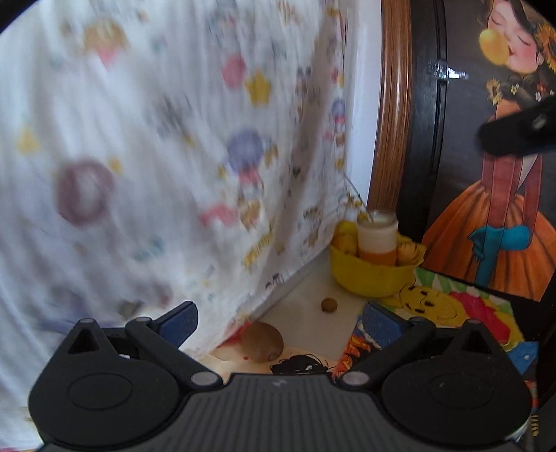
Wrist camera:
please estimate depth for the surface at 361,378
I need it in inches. The range from the camera to the surface at 361,378 is 2.3 inches.
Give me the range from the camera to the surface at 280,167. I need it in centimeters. The surface at 280,167 is at a depth of 24.0 centimeters.
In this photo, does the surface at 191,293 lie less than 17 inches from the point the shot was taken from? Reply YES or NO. YES
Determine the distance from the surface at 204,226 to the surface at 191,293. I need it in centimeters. The segment joining the surface at 204,226 and the surface at 191,293 has a length of 5.0 centimeters.
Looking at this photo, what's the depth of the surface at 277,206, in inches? The surface at 277,206 appears at a camera distance of 10.4 inches.
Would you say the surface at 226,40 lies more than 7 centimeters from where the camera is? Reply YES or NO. YES
